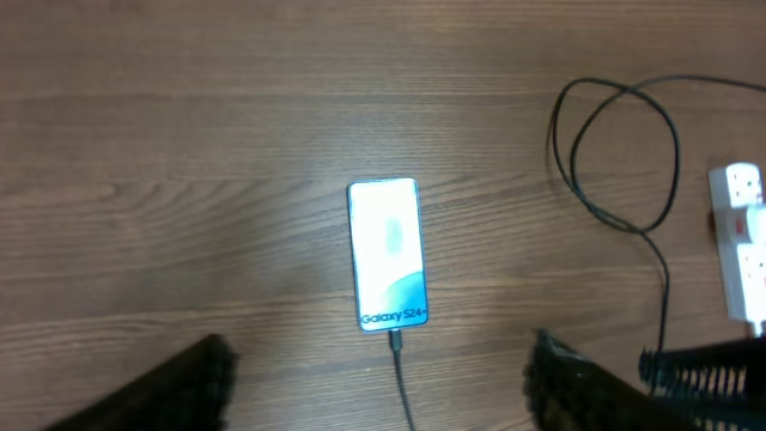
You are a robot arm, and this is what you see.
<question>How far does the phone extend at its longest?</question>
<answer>The estimated length of the phone is 6.2 inches.</answer>
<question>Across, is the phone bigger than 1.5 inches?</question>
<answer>yes</answer>
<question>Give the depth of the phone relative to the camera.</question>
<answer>The camera is separated from the phone by 16.4 inches.</answer>
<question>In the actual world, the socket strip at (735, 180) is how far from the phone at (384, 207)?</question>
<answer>Going straight from the socket strip at (735, 180) to the phone at (384, 207) covers 18.6 inches.</answer>
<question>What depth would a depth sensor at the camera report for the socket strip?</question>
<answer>The distance from the camera to the socket strip is 20.0 inches.</answer>
